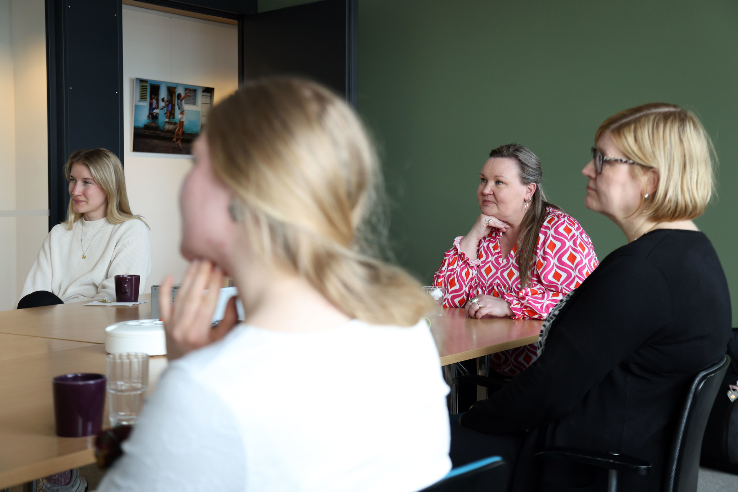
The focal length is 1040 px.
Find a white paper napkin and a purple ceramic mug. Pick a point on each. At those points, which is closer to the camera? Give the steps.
White paper napkin: at (113, 304), depth ~ 275.0 cm
Purple ceramic mug: at (79, 404), depth ~ 161.5 cm
Comparison: 161.5 < 275.0
Answer: purple ceramic mug
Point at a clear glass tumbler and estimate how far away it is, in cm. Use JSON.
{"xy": [126, 386], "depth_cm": 170.0}
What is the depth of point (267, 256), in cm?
135.4
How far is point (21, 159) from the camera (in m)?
4.006
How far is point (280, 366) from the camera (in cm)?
133.2
